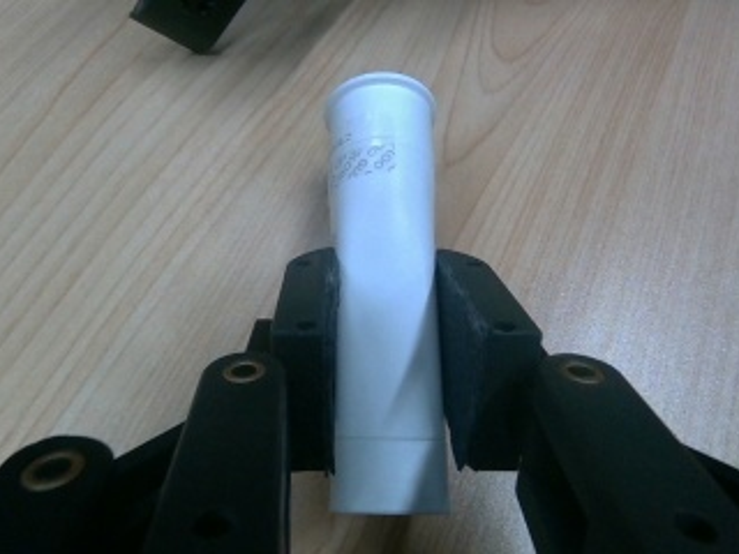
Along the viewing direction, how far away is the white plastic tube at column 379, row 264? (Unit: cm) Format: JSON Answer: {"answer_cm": 9.4}
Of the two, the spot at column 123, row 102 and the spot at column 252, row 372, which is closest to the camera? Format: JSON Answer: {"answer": "spot at column 252, row 372"}
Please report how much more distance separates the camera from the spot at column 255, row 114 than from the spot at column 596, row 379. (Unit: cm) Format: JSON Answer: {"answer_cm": 7.8}
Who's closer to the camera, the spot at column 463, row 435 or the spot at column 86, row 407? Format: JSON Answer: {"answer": "spot at column 463, row 435"}
